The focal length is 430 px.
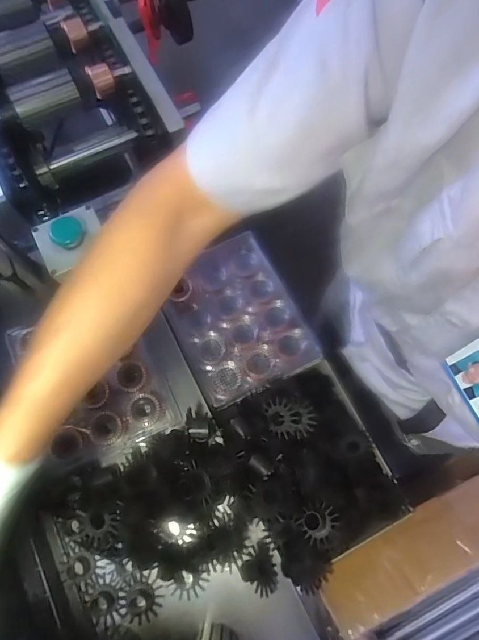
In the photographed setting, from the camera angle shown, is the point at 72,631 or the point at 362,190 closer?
the point at 362,190

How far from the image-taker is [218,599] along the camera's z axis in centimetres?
45.9

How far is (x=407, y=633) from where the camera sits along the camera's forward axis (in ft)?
1.730

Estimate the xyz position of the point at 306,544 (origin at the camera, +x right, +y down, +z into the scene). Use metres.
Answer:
(0.074, 0.248, 0.474)

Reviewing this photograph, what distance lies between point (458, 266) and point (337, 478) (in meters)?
0.324

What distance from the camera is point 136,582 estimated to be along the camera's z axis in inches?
18.22

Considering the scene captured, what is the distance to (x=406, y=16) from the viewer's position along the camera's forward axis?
208 mm

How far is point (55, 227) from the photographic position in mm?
510

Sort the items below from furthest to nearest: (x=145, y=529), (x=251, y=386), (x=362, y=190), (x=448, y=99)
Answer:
(x=251, y=386) > (x=145, y=529) > (x=362, y=190) > (x=448, y=99)

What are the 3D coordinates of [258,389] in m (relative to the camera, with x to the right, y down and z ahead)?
(0.024, 0.088, 0.550)

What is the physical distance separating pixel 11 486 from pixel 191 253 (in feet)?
0.660

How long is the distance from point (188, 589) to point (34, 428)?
28.3cm

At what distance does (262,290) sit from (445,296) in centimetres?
29.6

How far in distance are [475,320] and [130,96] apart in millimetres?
545

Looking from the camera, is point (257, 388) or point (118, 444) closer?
point (118, 444)

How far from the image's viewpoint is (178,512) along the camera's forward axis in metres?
0.449

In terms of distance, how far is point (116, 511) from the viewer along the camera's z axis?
44.4 cm

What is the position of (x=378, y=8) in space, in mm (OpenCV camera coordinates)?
(68, -153, 212)

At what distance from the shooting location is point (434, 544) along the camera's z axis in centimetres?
48.1

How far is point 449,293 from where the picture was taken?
300 mm

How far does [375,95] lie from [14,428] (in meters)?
0.299

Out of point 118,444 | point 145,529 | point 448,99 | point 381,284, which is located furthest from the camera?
point 118,444

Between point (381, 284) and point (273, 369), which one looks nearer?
point (381, 284)
